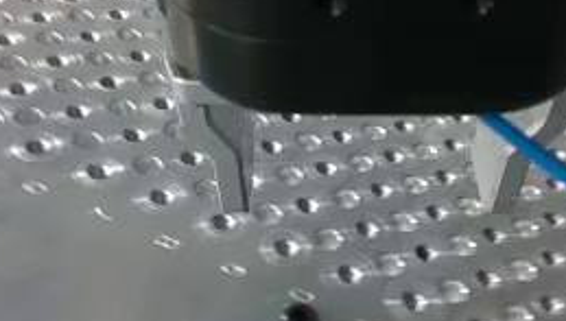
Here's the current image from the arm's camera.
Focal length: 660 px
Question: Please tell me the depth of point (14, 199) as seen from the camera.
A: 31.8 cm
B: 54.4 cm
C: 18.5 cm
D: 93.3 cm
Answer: C

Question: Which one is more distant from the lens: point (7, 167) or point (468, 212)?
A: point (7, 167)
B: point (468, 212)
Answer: B

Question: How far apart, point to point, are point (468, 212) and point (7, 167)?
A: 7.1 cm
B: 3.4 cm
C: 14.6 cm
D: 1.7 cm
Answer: C

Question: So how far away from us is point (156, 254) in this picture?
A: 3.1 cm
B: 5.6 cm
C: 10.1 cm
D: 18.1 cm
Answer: D

